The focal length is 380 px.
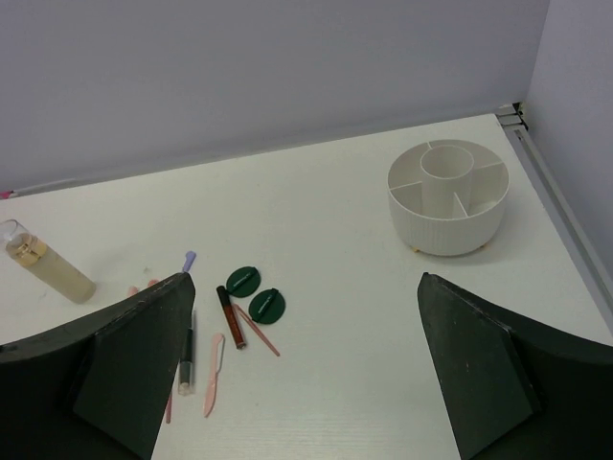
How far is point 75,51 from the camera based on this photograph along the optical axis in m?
0.640

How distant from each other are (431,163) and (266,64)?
0.351 metres

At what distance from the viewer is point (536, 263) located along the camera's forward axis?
1.544 ft

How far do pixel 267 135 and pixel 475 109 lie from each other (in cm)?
40.5

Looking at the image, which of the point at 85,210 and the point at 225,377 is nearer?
the point at 225,377

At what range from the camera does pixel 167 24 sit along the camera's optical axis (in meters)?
0.601

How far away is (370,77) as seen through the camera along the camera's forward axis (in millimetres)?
666

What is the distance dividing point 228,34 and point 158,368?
61.8cm

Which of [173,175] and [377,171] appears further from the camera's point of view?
[173,175]

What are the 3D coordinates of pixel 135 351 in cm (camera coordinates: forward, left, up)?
(10.2, 4.5, -3.3)

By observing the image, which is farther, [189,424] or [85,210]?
[85,210]

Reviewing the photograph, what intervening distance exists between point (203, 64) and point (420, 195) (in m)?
0.439

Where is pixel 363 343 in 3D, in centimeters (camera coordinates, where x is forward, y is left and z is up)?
(45.9, -7.3, -14.0)

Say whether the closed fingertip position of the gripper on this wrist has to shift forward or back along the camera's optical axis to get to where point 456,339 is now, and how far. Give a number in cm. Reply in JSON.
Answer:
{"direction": "back", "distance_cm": 3.9}

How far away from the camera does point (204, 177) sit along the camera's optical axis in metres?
0.745

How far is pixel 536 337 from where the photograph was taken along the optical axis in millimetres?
80

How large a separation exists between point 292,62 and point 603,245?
0.540m

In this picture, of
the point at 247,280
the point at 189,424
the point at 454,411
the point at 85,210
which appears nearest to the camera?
the point at 454,411

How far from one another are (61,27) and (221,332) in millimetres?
557

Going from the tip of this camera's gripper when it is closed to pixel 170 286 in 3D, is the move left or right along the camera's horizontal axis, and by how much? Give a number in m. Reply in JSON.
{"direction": "left", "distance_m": 0.045}

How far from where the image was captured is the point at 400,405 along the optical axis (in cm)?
40.5

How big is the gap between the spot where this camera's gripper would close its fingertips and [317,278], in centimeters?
38.8

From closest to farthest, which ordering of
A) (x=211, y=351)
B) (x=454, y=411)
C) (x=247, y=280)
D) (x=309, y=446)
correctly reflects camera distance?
(x=454, y=411) < (x=309, y=446) < (x=211, y=351) < (x=247, y=280)

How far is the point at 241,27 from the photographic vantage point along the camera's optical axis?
60.3 cm

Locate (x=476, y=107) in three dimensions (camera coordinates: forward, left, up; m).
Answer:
(0.705, -0.326, 0.227)

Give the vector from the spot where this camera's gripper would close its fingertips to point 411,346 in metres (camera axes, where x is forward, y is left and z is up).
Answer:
(0.293, -0.127, -0.118)

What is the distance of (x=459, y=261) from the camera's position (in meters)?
0.498
